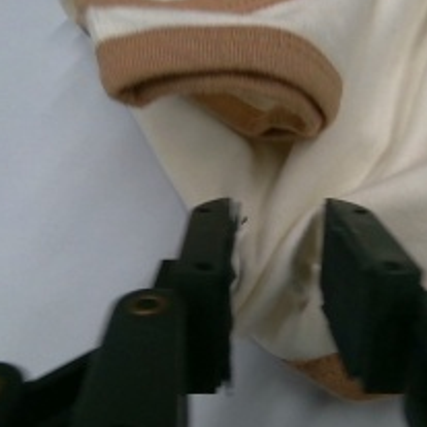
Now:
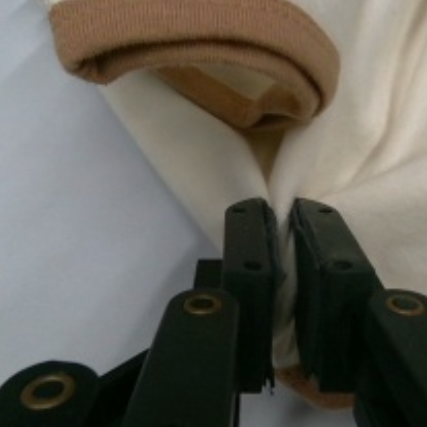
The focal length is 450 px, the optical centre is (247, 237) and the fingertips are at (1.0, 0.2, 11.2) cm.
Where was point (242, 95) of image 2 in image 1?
[251, 106]
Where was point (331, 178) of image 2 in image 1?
[341, 181]
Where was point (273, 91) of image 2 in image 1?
[281, 109]
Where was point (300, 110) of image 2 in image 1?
[305, 127]
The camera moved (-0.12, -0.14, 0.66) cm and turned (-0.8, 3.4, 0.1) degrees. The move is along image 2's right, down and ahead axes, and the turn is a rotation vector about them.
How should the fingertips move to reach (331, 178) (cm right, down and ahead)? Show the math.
Same point in image 1: (341, 181)
Lens distortion: small, but the shift is too small to rely on once the turn is undone
Depth by eye ≈ 11.9 cm
Right of the camera = (x − centre x) × depth / focal length = (331 − 247) × 11.9 / 450 = 2.2 cm
Down from the camera = (y − centre y) × depth / focal length = (178 − 237) × 11.9 / 450 = -1.6 cm
From the fingertips = (right, down, depth) − fingertips = (2.2, -1.6, 11.9) − (1.0, 0.2, 11.2) = (1.2, -1.8, 0.7) cm
Between the fingers? maybe
